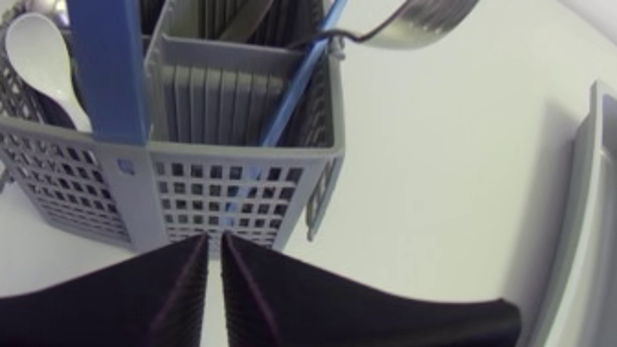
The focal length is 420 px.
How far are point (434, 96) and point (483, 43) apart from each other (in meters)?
0.13

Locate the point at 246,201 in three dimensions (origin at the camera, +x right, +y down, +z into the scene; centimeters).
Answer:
(-2.5, 1.1, 17.0)

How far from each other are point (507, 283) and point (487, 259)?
2.4 cm

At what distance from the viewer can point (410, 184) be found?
0.29m

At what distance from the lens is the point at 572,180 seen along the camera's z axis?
0.32m

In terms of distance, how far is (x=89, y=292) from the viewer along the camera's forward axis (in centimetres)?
5.4

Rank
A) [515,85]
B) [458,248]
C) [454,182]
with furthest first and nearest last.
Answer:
[515,85] → [454,182] → [458,248]

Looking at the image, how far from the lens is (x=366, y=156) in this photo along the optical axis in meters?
0.30

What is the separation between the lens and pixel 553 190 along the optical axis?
0.32 meters

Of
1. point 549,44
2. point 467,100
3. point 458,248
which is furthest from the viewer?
point 549,44

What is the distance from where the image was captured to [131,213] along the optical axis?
17.1 cm

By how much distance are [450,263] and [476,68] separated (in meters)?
0.21

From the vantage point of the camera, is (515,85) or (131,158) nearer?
(131,158)

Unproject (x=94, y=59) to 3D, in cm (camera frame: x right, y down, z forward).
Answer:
(-6.2, -3.3, 10.7)

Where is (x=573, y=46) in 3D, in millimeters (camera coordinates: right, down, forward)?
(366, -152, 460)

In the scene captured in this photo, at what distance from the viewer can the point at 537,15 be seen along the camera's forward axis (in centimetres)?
47.8

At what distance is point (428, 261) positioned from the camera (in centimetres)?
26.2

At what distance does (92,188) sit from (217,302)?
9.5 cm

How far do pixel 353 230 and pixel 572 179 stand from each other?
21.9cm

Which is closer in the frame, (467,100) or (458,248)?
(458,248)

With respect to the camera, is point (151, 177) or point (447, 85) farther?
point (447, 85)

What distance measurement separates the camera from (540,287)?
0.27 meters

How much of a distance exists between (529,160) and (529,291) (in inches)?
4.63
